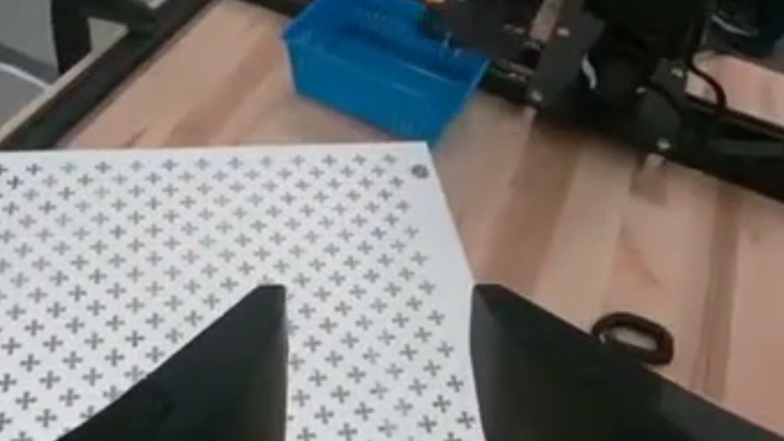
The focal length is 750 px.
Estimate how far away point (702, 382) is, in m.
0.484
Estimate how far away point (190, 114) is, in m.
0.599
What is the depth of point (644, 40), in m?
0.576
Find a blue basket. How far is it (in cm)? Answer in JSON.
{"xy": [416, 63], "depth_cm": 66.5}
